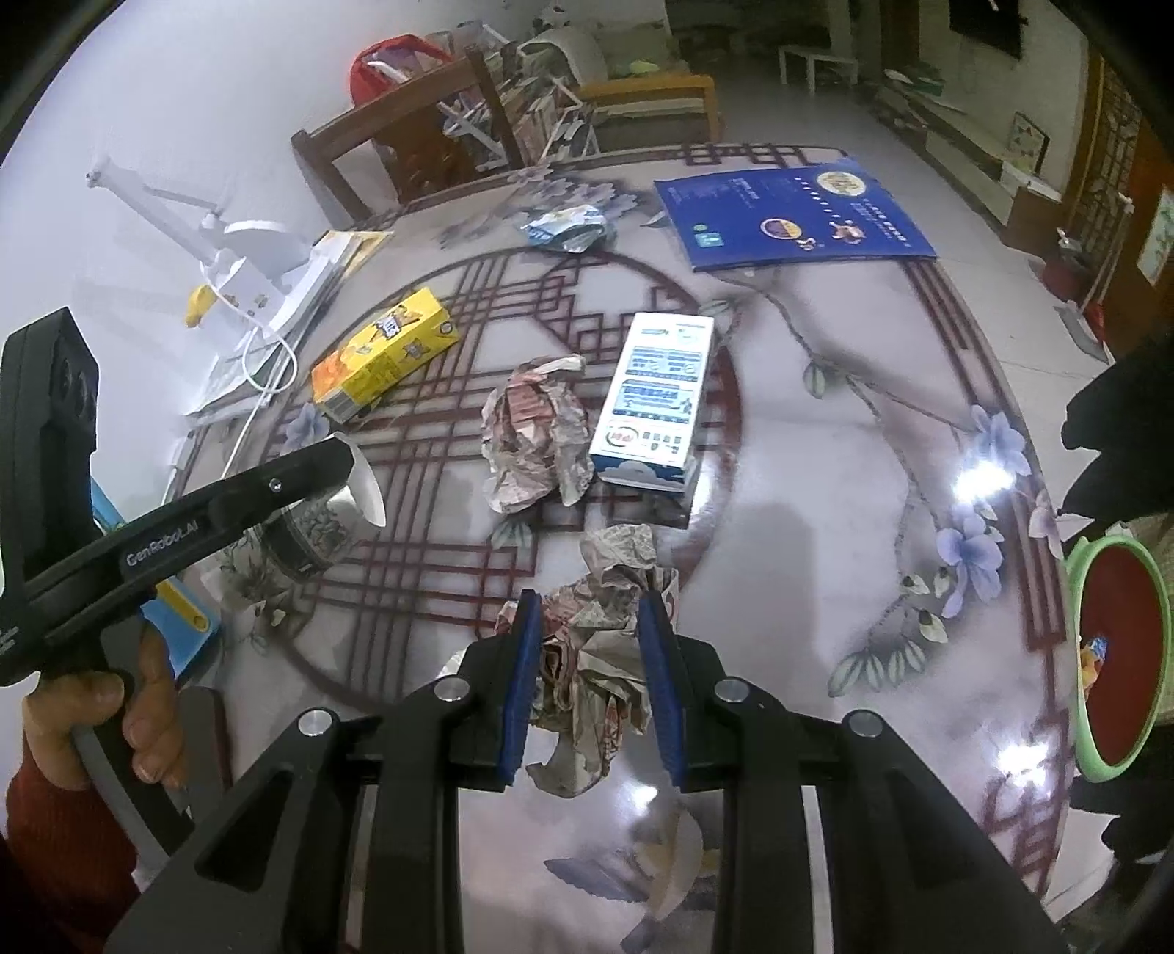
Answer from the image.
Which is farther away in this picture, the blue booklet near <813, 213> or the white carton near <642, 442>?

the blue booklet

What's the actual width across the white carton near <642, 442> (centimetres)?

5.0 cm

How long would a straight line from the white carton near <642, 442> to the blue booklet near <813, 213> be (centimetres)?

32.6 cm

